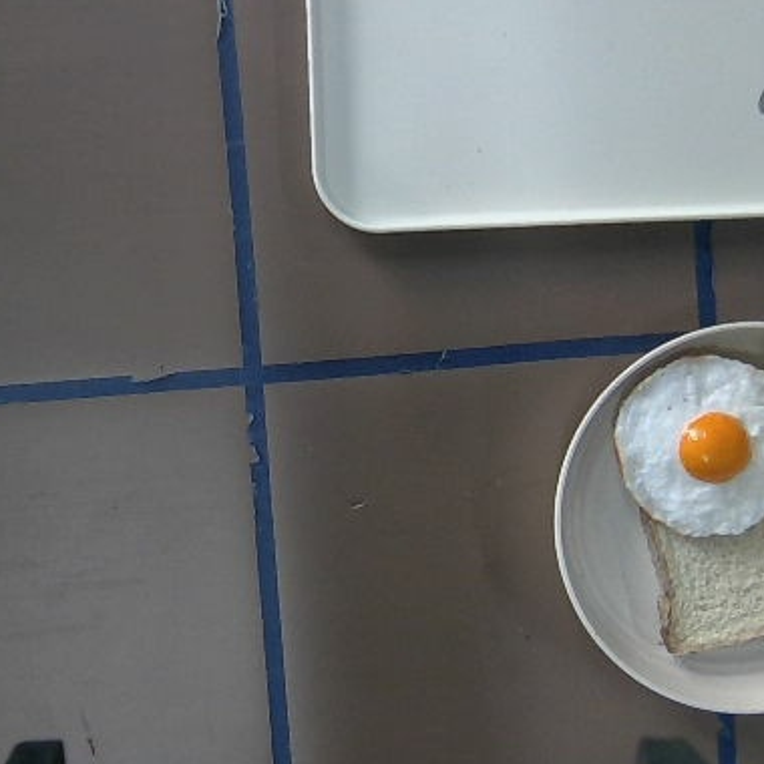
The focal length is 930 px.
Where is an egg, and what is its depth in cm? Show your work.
Position in the image: (704, 431)
Edges: (706, 356), (706, 533)
Apparent span = 533 - 356 = 177 px
True span ≈ 8.8 cm
Distance = focal length × true span / apparent span = 930 × 8.8 / 177 = 46.2 cm
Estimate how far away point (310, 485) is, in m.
0.494
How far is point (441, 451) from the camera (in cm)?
49.2
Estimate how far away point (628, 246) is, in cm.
48.5
